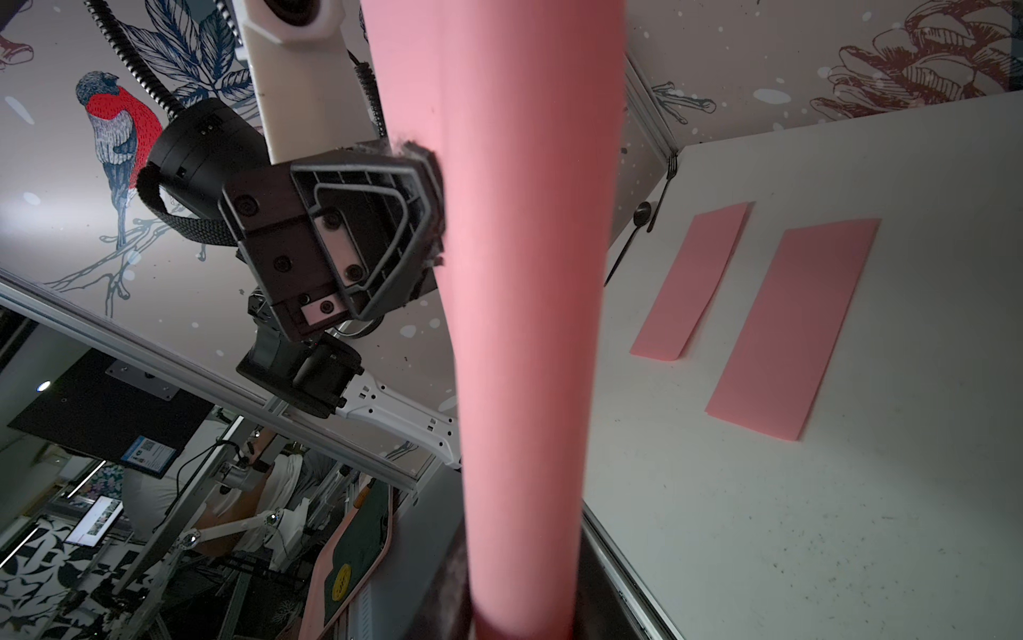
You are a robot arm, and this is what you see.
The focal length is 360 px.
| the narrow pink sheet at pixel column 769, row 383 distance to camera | 443mm. |
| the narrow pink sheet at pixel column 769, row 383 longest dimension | 298mm. |
